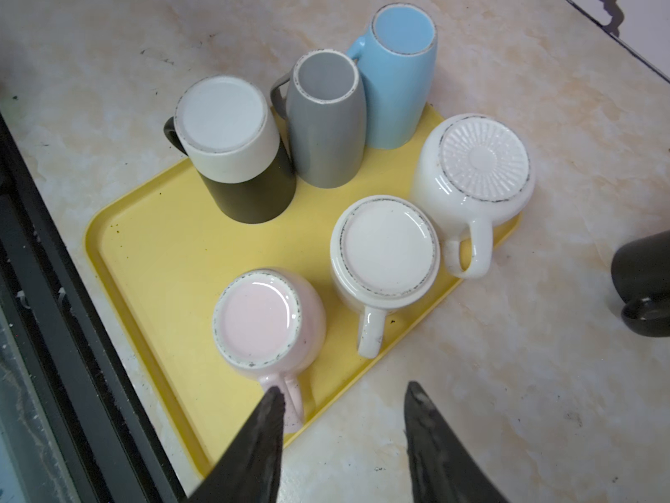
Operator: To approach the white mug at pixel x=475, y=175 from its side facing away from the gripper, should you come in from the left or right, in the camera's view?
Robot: Right.
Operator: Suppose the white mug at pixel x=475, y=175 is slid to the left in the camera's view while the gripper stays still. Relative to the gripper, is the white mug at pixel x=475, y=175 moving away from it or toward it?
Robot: Toward it.
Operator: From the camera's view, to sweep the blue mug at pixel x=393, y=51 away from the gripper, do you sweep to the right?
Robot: Yes.
